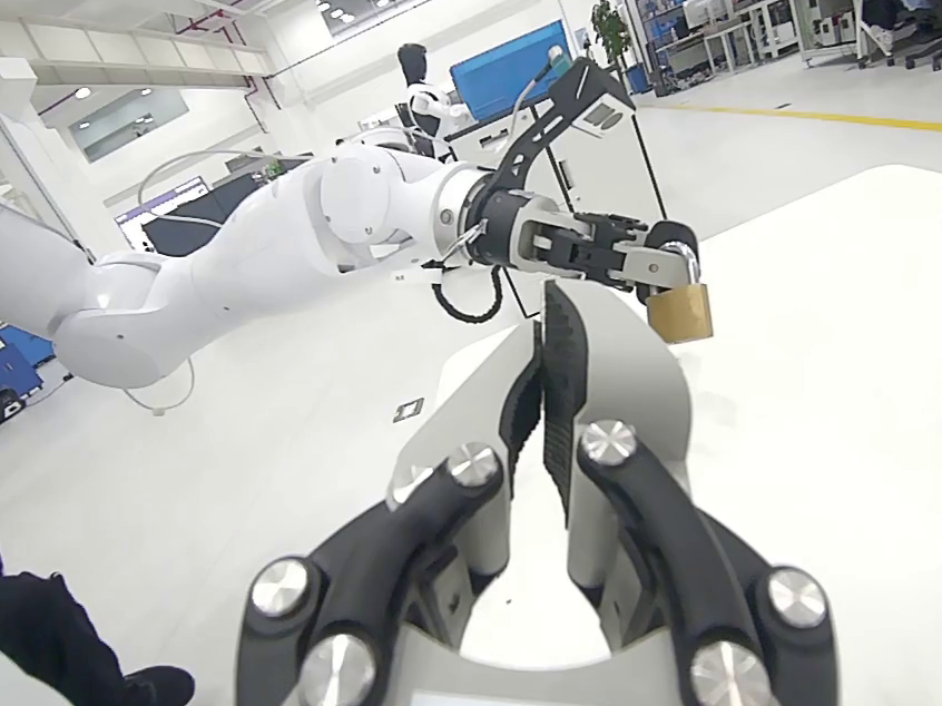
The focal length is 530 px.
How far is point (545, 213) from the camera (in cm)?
35.6
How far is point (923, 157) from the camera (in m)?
2.258
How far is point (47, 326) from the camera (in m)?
0.414
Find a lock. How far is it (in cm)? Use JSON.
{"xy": [678, 316], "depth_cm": 34.3}
